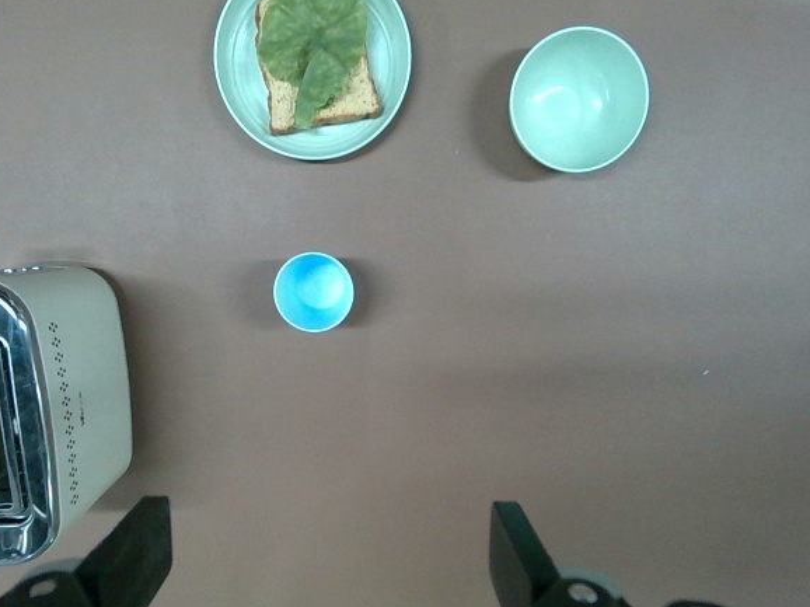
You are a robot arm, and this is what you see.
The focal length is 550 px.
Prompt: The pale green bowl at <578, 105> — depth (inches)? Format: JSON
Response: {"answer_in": 22.3}

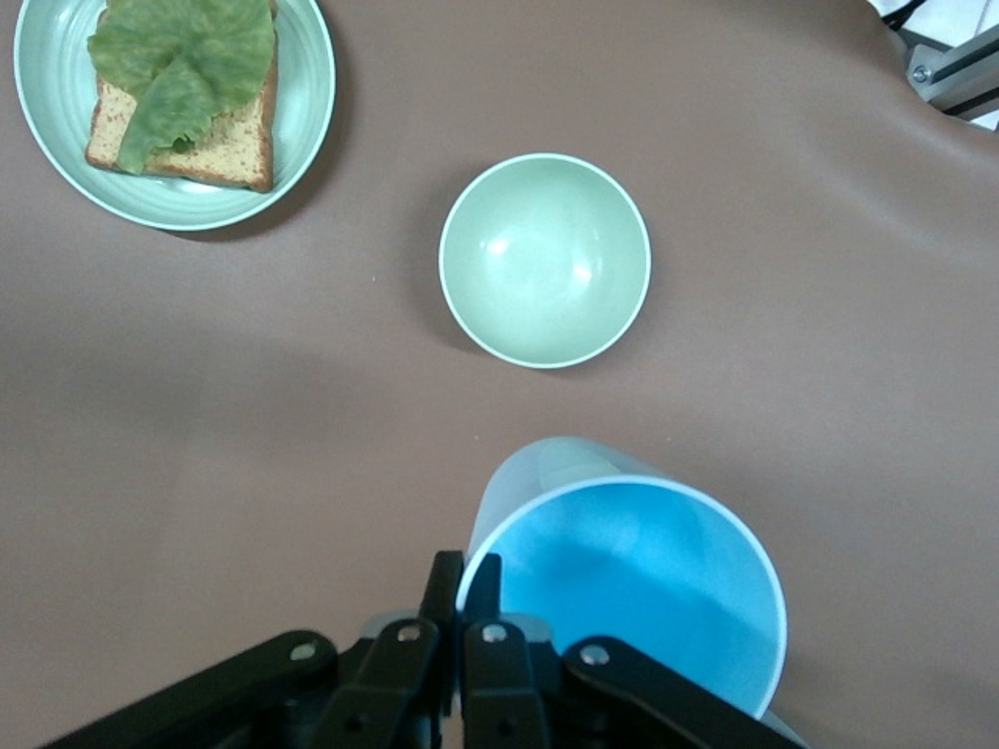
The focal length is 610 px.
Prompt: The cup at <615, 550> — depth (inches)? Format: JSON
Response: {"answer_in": 8.1}

